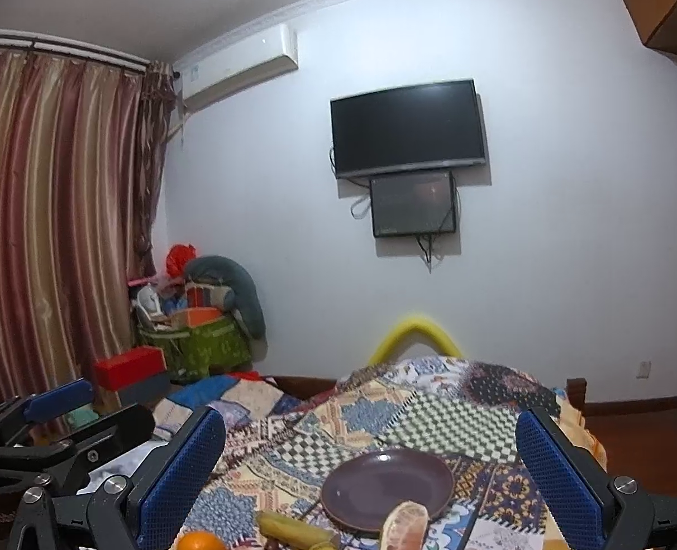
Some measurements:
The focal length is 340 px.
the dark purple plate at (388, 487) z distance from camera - 0.44 m.
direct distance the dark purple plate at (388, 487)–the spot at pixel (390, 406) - 0.27 m.
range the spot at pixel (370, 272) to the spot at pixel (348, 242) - 0.19 m.
